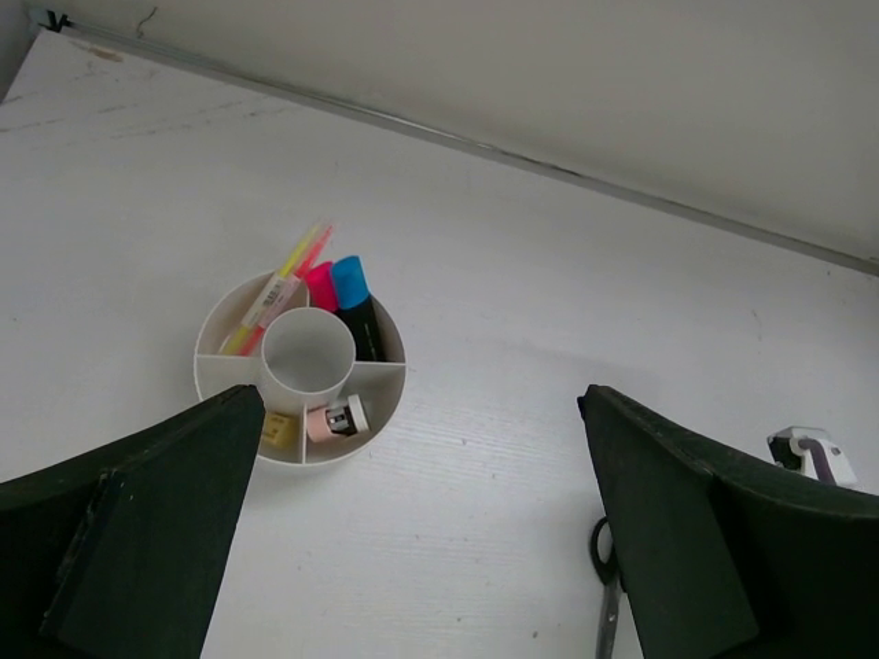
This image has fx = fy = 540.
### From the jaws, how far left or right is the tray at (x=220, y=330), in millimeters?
156mm left.

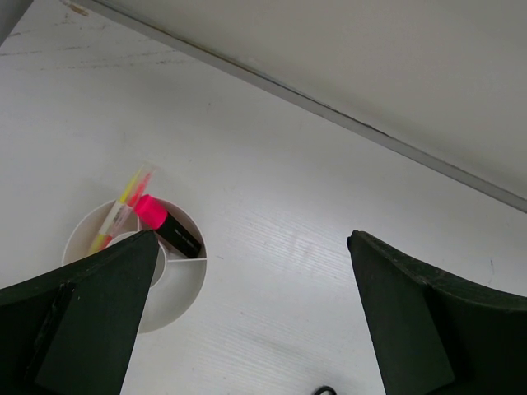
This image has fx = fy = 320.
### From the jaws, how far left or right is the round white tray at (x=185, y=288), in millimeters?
85mm left.

